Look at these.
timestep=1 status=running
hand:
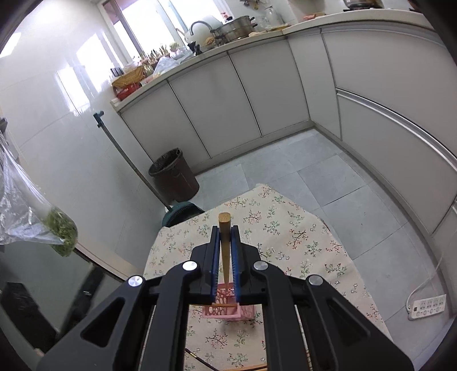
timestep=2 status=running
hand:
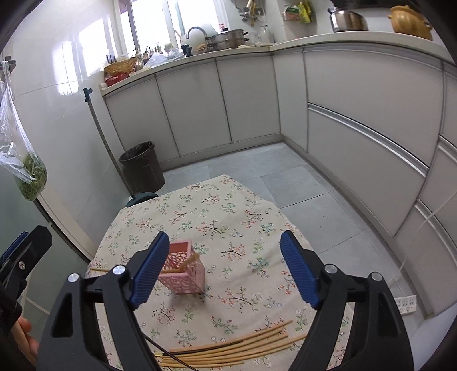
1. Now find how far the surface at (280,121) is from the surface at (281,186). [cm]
Just about 60 cm.
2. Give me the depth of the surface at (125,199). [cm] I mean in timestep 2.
It's about 105 cm away.
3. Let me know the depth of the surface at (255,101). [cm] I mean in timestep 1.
Estimated at 105 cm.
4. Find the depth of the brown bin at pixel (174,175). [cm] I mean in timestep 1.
It's roughly 104 cm from the lens.
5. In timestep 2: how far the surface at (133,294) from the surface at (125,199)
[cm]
117 cm
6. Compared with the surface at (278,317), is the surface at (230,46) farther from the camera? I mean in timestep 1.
yes
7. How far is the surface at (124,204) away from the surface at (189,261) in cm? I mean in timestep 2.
Around 95 cm, point to point.
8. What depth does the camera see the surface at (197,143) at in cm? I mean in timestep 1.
121 cm from the camera.
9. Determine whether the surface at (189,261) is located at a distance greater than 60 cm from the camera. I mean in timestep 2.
no
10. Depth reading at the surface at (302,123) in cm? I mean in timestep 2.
Depth: 97 cm.
